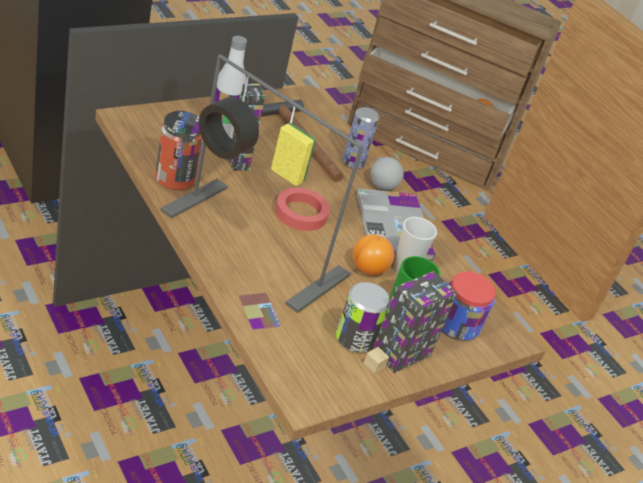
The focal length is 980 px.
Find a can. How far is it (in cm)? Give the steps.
Location: (362, 317)
Opposite edges: (350, 350), (374, 284)
Apparent size = sqrt((374 - 350)^2 + (350 - 284)^2) = 70 px
True size ≈ 12.5 cm
Distance from the camera = focal length * true size / apparent size = 980 * 12.5 / 70 = 175.0 cm
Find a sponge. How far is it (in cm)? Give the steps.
Location: (292, 154)
Opposite edges: (275, 149), (310, 159)
Apparent size = sqrt((310 - 275)^2 + (159 - 149)^2) = 36 px
True size ≈ 6.7 cm
Distance from the camera = focal length * true size / apparent size = 980 * 6.7 / 36 = 182.4 cm
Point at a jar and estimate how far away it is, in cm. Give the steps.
Location: (469, 305)
Opposite edges: (465, 339), (474, 272)
Apparent size = sqrt((474 - 465)^2 + (339 - 272)^2) = 68 px
True size ≈ 12.5 cm
Distance from the camera = focal length * true size / apparent size = 980 * 12.5 / 68 = 180.1 cm
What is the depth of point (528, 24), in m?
3.198
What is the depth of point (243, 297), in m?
1.783
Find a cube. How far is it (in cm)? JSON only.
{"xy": [375, 360], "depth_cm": 169.8}
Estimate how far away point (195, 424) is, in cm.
247.8
